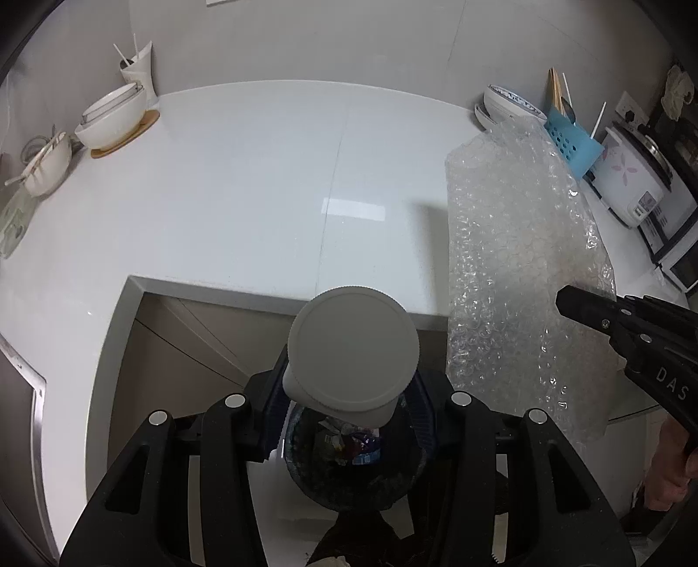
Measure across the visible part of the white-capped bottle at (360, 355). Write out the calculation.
Physical size ≈ 3.6 cm
Opposite edges: (290, 331), (414, 375)
Size in pixels = √((414 − 290)² + (375 − 331)²) = 132 px
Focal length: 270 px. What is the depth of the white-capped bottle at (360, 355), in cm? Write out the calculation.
Distance = focal length × physical size / size in pixels = 270 × 3.6 / 132 = 7.4 cm
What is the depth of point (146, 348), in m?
0.279
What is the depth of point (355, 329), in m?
0.071
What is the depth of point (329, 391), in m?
0.065
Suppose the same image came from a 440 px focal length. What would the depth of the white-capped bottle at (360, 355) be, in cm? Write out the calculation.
Distance = focal length × physical size / size in pixels = 440 × 3.6 / 132 = 12.0 cm
